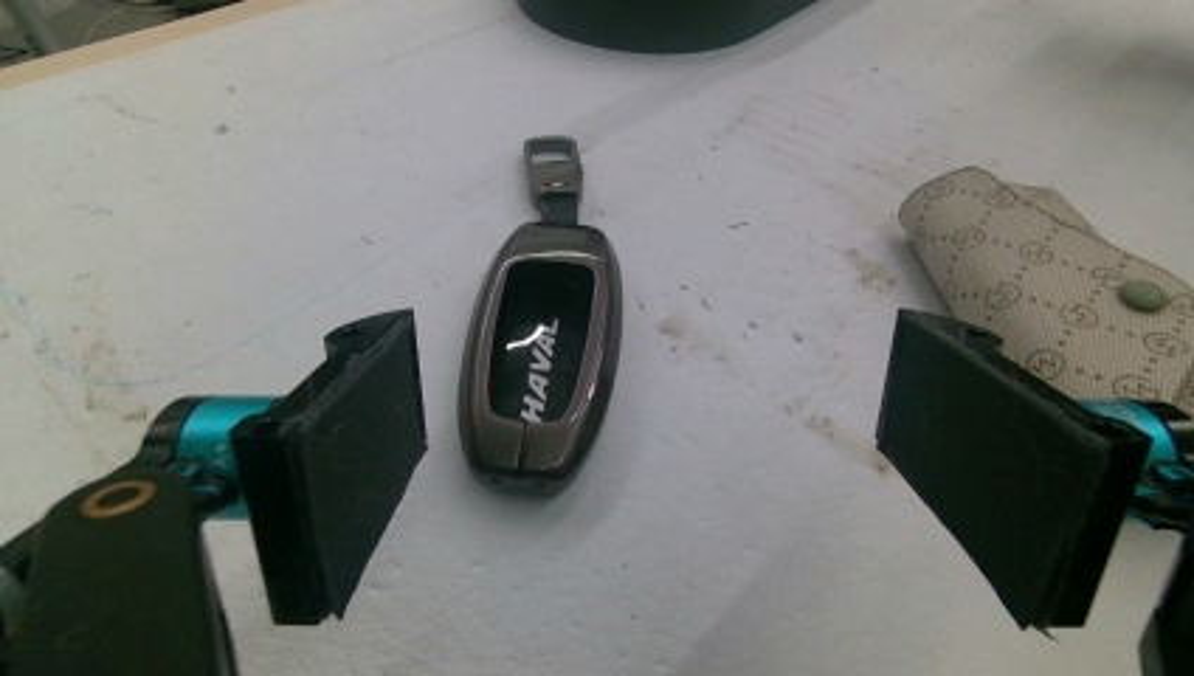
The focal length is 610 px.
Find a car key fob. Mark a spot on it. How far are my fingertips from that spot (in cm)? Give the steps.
Where the fingertips would meet: at (649, 378), depth ≈ 11.4 cm
Car key fob: at (544, 330), depth ≈ 16.2 cm
Forward = object depth - fingertip depth = 16.2 - 11.4 = 4.8 cm
Right of the fingertips ≈ -2.3 cm
Down from the fingertips ≈ -0.9 cm
Straight-line distance = √(forward² + right² + down²) = √(4.8² + (-2.3)² + (-0.9)²) = 5.4 cm
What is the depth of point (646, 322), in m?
0.189
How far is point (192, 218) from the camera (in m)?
0.212
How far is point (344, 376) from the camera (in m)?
0.081
